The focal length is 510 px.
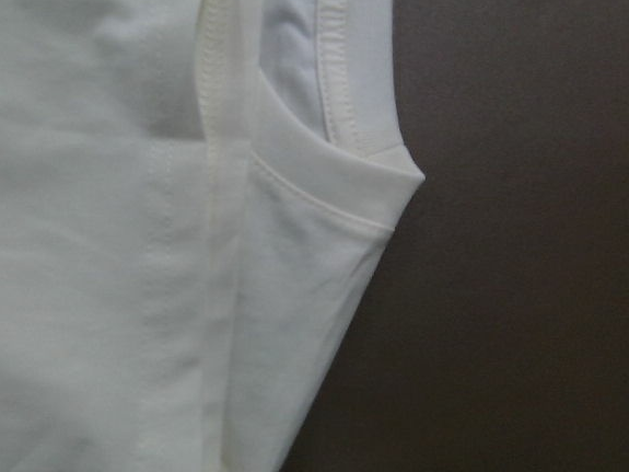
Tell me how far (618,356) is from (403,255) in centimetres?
9.5

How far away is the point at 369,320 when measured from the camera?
0.18 m

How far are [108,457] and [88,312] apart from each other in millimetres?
48

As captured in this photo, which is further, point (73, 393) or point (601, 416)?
point (601, 416)

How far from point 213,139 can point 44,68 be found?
0.196 feet

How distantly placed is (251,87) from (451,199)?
83mm

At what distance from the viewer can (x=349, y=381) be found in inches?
7.11

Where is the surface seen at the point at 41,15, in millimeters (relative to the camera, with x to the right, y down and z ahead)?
(-91, -73, 167)

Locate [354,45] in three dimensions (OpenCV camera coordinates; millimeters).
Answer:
(15, -69, 182)

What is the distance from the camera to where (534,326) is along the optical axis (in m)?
0.19

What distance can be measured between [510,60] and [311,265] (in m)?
0.11

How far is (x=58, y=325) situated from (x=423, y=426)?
131mm

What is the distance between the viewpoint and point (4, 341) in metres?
0.16

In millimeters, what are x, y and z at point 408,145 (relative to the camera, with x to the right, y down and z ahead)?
(35, -34, 186)

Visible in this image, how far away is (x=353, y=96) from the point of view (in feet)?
0.59

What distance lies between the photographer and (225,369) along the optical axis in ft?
0.57

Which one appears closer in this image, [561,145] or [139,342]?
[139,342]

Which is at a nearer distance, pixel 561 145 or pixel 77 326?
pixel 77 326

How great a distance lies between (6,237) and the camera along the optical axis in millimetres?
163

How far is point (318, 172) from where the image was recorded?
17.9 cm

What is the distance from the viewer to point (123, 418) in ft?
0.55
